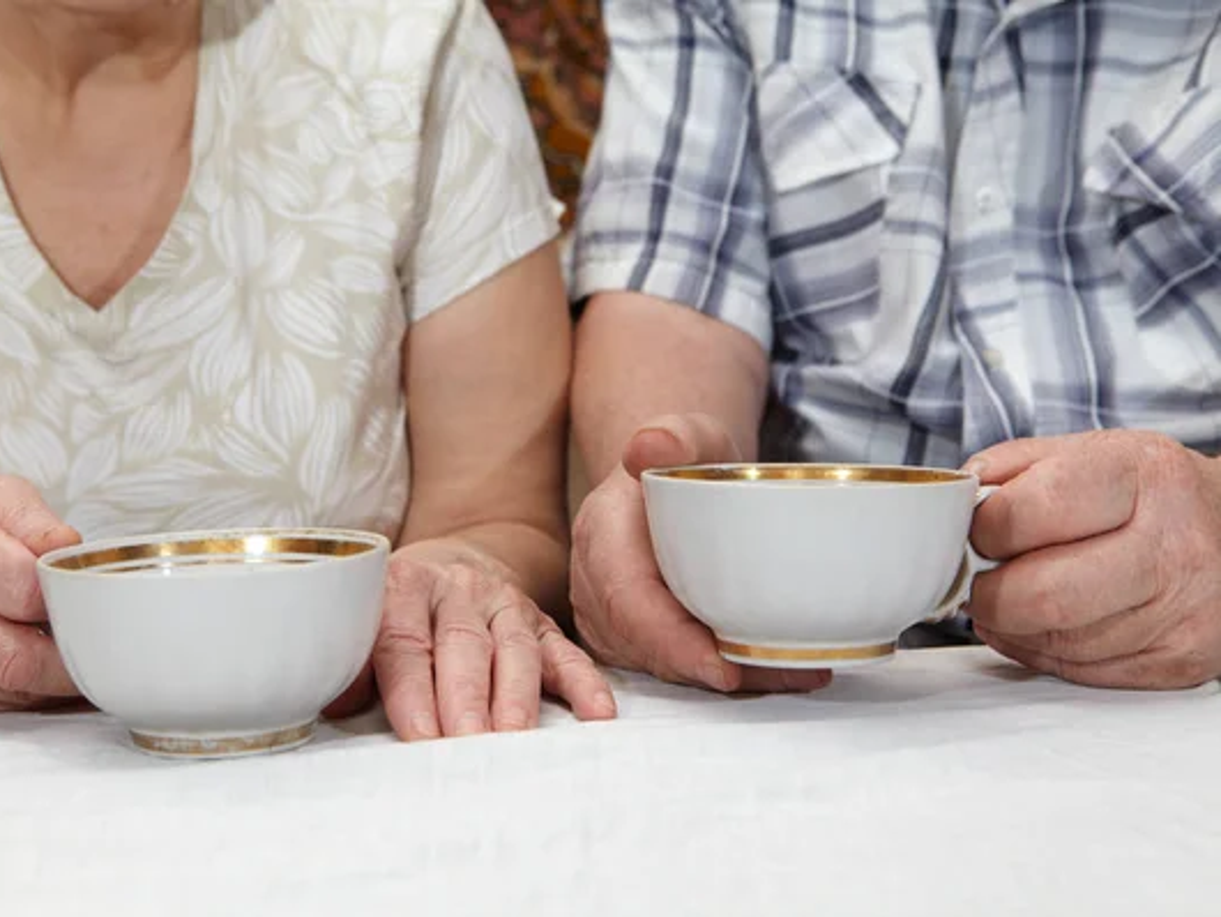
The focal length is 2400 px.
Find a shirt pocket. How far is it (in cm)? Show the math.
Location: (828, 196)
Opposite edges: (821, 360), (835, 67)
Span in the image = √((835 - 821)² + (360 - 67)²) = 293 px
True span ≈ 13.0 cm
Depth = focal length × true span / span in the image = 2400 × 13.0 / 293 = 106.5 cm
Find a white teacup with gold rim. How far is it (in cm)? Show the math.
Location: (812, 556)
Opposite edges: (655, 551), (991, 565)
Span in the image = √((991 - 655)² + (565 - 551)²) = 336 px
True span ≈ 9.7 cm
Depth = focal length × true span / span in the image = 2400 × 9.7 / 336 = 69.3 cm
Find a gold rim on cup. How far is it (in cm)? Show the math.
Location: (210, 551)
Opposite edges: (44, 561), (378, 542)
Span in the image = √((378 - 44)² + (561 - 542)²) = 335 px
True span ≈ 9.9 cm
Depth = focal length × true span / span in the image = 2400 × 9.9 / 335 = 70.9 cm
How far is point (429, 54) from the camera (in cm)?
99.8
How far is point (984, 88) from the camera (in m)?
1.04
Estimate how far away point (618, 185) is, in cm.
107.5
